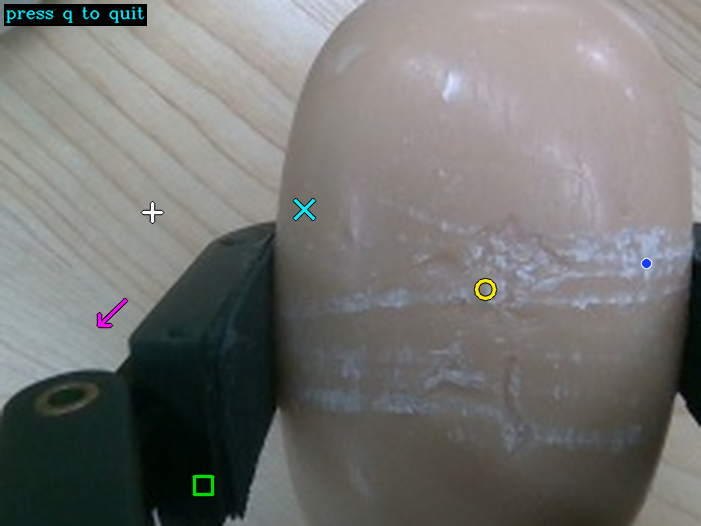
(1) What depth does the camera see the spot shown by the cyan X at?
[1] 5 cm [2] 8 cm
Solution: [2]
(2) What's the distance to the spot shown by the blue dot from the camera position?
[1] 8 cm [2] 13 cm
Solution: [1]
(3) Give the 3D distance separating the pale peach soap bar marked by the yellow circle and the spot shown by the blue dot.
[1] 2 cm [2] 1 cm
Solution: [1]
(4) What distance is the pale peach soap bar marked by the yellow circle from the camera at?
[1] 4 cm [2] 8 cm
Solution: [2]
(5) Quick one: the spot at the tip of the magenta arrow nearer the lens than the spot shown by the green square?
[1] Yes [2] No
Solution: [2]
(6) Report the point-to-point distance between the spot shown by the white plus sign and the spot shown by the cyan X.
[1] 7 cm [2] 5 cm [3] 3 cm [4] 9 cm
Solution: [4]
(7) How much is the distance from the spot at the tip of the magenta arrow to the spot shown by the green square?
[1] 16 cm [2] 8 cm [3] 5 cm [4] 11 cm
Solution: [4]
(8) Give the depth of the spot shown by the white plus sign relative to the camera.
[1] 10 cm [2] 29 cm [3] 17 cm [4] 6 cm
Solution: [3]
